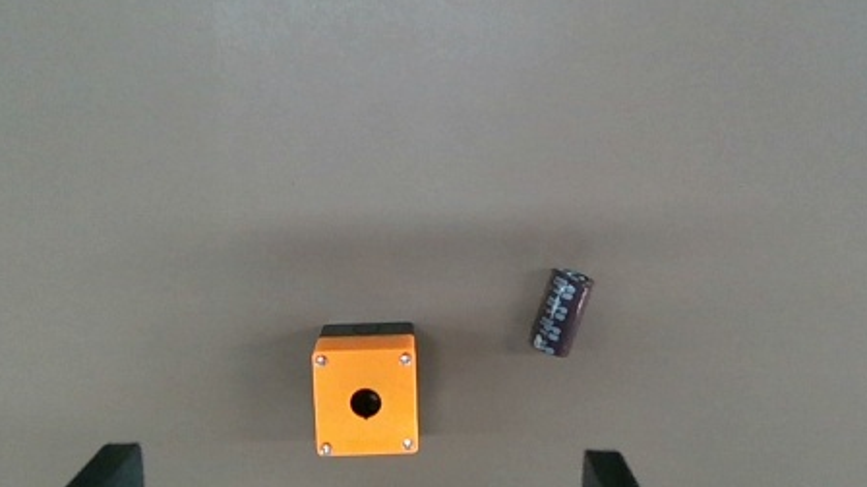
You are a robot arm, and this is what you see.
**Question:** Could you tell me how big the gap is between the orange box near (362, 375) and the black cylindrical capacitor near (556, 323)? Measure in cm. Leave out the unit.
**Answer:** 9.0

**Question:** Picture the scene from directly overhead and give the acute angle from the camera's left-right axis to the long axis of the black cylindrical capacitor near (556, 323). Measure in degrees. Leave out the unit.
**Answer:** 73

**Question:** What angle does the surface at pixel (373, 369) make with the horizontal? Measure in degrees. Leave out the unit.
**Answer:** 3

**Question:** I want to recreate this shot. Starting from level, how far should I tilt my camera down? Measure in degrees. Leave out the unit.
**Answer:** 78

